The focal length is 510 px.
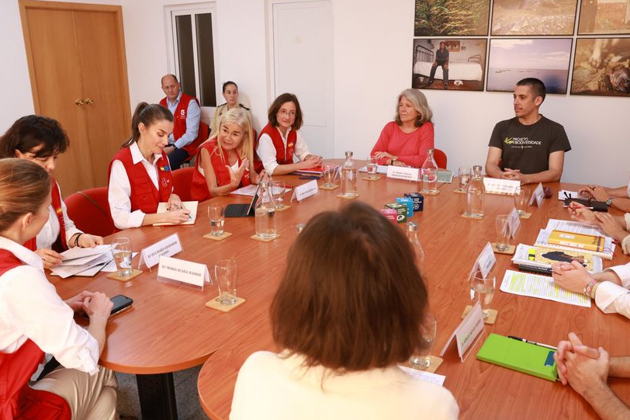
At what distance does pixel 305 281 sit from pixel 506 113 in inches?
182

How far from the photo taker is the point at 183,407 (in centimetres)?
255

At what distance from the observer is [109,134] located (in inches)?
269

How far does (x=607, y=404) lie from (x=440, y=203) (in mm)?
1915

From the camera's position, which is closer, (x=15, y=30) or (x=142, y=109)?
(x=142, y=109)

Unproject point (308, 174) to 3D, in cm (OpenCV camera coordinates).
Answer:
(-5, -26, 379)

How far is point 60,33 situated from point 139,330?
18.6ft

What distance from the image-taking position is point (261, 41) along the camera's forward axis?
19.6ft

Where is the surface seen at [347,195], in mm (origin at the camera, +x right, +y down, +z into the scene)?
(205, -91, 3192)

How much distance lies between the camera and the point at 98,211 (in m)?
2.89

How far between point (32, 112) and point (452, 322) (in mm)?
5688

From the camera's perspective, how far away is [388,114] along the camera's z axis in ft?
18.1

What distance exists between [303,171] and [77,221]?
168 cm

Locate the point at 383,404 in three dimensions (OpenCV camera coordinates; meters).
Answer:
(0.11, 0.32, 0.83)

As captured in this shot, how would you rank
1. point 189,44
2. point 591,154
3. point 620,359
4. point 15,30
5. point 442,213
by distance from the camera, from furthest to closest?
point 189,44
point 15,30
point 591,154
point 442,213
point 620,359

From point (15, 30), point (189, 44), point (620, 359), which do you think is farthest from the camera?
point (189, 44)

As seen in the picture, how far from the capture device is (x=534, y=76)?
475 centimetres

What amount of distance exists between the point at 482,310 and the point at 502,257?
0.59 m

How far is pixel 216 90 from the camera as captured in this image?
6.52m

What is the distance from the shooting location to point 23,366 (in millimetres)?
1431

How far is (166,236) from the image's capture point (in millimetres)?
2490

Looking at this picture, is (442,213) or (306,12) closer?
(442,213)

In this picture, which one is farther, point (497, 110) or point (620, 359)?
point (497, 110)
